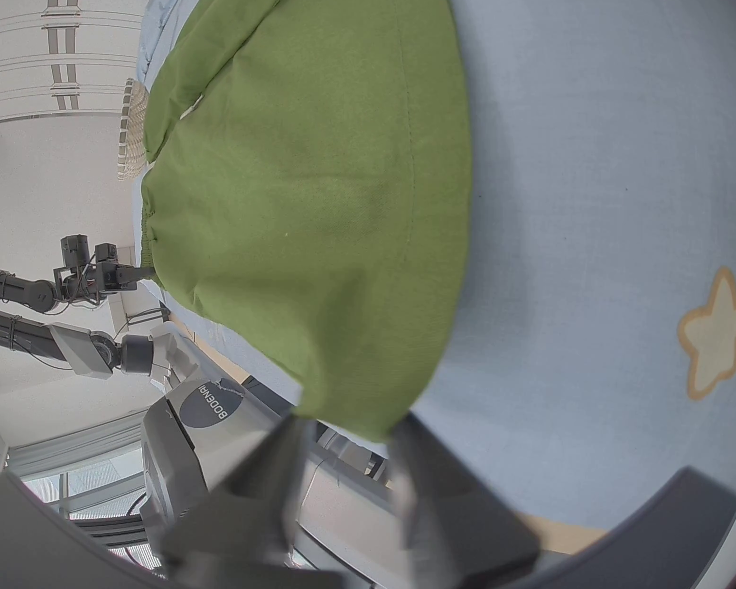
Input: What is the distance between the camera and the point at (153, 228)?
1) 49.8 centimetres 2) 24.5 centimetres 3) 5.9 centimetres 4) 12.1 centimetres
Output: 2
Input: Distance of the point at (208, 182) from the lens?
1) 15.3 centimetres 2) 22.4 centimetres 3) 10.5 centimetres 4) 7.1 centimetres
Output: 1
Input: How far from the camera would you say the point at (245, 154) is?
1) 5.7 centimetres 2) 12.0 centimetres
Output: 2
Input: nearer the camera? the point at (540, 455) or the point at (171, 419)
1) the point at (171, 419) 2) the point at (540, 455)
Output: 2
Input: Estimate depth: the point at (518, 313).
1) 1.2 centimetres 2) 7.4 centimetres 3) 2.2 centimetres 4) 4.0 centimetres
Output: 2
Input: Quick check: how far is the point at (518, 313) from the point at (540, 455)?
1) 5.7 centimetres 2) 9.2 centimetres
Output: 1
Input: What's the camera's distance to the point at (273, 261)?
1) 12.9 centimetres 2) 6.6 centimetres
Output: 1
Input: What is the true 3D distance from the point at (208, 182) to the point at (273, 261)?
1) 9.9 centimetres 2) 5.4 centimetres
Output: 1
